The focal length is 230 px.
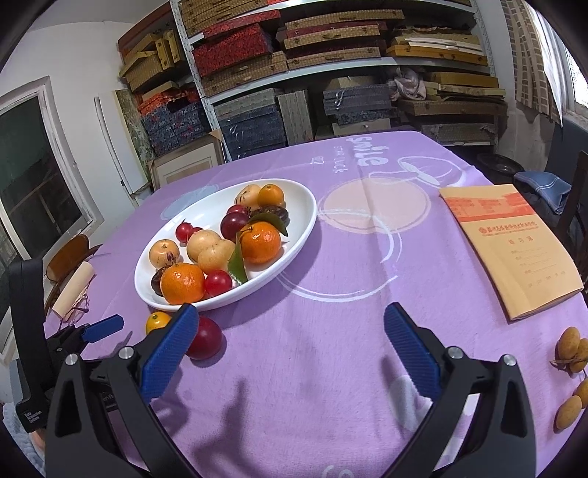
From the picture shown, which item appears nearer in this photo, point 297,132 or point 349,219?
point 349,219

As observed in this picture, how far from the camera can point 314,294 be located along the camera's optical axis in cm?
20.2

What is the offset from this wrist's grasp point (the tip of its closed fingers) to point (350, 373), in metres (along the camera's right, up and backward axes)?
(0.041, -0.055, -0.006)

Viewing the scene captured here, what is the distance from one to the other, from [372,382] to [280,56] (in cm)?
138.6

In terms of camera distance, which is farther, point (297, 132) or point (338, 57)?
point (297, 132)

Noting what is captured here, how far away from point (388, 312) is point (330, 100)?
1.303 metres

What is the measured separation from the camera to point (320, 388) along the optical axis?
0.133 meters

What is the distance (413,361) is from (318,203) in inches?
11.01

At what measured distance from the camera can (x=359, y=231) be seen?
255 mm

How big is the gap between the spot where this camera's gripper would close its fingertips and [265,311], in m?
0.080

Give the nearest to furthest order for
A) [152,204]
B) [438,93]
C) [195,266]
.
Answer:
[195,266] → [152,204] → [438,93]

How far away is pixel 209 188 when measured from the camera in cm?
53.6

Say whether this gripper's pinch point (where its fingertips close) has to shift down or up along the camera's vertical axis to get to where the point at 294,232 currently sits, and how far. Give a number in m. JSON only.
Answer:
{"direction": "up", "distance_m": 0.048}

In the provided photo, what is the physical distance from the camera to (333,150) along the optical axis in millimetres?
526

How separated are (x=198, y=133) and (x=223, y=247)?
57.73 inches

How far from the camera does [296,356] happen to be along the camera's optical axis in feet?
0.519

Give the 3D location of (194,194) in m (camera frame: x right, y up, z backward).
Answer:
(-0.249, 0.125, -0.542)

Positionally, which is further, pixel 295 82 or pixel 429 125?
pixel 295 82

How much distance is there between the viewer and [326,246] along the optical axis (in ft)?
0.820

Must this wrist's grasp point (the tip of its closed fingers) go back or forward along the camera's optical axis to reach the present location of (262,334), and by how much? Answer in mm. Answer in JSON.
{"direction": "forward", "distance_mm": 52}

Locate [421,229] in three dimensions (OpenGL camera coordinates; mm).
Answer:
(151, 15, -228)

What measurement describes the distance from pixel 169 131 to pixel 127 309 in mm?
1567

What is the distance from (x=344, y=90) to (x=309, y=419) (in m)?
1.379

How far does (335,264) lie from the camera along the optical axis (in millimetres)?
225

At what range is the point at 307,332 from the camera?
172mm

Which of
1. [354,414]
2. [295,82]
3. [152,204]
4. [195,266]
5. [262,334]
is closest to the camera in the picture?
[354,414]

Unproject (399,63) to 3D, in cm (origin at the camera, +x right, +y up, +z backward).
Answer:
(61.4, 100.4, -85.9)
